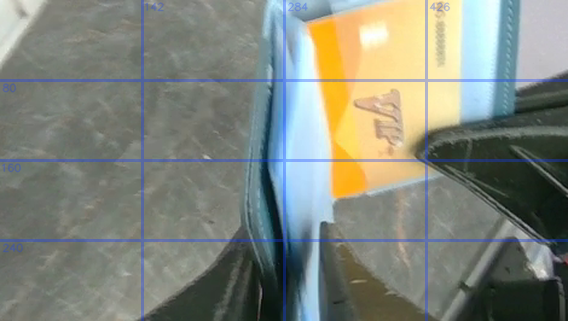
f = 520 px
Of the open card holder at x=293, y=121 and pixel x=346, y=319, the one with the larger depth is the open card holder at x=293, y=121.
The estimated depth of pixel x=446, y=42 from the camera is 0.171 metres.
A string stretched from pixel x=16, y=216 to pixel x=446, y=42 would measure 0.217 metres.
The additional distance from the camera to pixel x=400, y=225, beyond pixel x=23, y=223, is 0.194 metres.
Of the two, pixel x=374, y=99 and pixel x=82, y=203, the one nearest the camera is pixel x=374, y=99.
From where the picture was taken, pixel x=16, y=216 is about 0.261 metres away.
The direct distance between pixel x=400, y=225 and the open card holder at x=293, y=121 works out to 0.349 metres.
